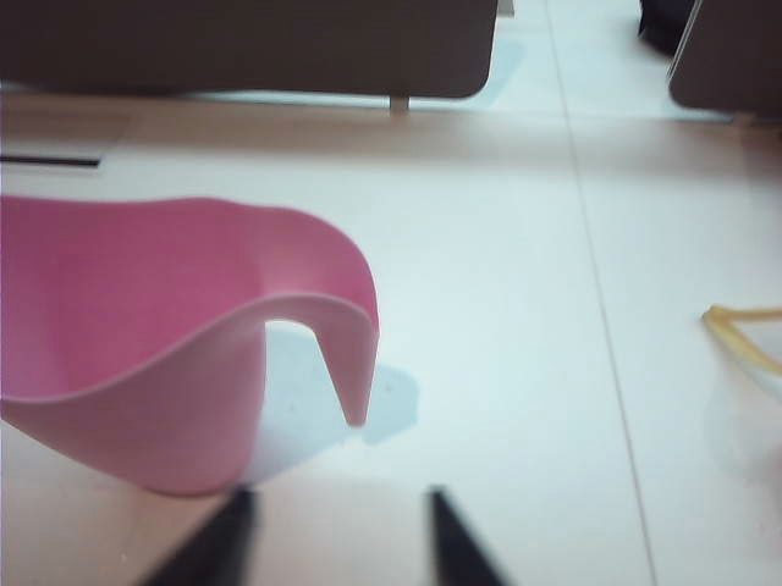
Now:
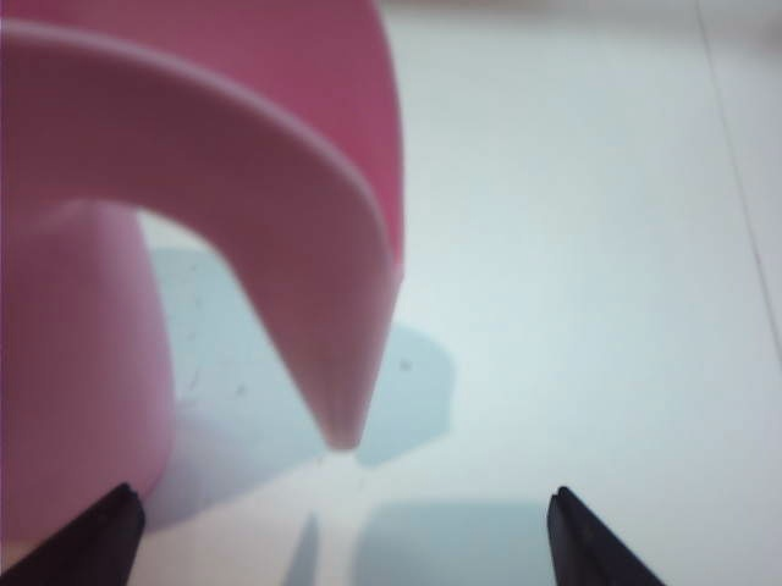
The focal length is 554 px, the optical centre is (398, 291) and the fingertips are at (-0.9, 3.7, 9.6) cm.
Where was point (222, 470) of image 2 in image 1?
[284, 453]
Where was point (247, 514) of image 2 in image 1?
[299, 476]
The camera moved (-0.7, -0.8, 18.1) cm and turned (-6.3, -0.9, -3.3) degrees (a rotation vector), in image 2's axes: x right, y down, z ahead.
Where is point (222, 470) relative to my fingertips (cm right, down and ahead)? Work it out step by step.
In image 1: (284, 453)
Lens distortion: small
Corrected for the turn = (284, 453) rotated by (6.3, 0.9, 3.3) degrees = (289, 382)
Disparity in y = 382 - 470 = -88 px
Pixels from centre = 382 - 291 = 91 px
Depth = (focal length * move down - pixels from centre * move ahead) / disparity = (554 * (-0.8) - 91 * 18.1) / (-88) = (-443.2 - 1647.1) / (-88) = -2090.3 / (-88) = 23.8 cm
Right of the camera = (x - centre x) * depth / focal length = (222 - 398) * 23.8 / 554 = -7.6 cm
Down from the camera = (y - centre y) * depth / focal length = (470 - 291) * 23.8 / 554 = 7.7 cm
Offset = (right, down, depth) - fingertips = (-7.6, 7.7, 23.8) - (-0.9, 3.7, 9.6) = (-6.7, 4.0, 14.2) cm
Is that point where the fingertips would close? no
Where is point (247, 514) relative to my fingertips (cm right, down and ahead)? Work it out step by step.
In image 1: (299, 476)
Lens distortion: small
Corrected for the turn = (299, 476) rotated by (6.3, 0.9, 3.3) degrees = (302, 405)
Disparity in y = 405 - 514 = -109 px
Pixels from centre = 405 - 291 = 114 px
Depth = (focal length * move down - pixels from centre * move ahead) / disparity = (554 * (-0.8) - 114 * 18.1) / (-109) = (-443.2 - 2063.4) / (-109) = -2506.6 / (-109) = 23.0 cm
Right of the camera = (x - centre x) * depth / focal length = (247 - 398) * 23.0 / 554 = -6.3 cm
Down from the camera = (y - centre y) * depth / focal length = (514 - 291) * 23.0 / 554 = 9.3 cm
Offset = (right, down, depth) - fingertips = (-6.3, 9.3, 23.0) - (-0.9, 3.7, 9.6) = (-5.4, 5.6, 13.4) cm
Is that point where the fingertips would close? no
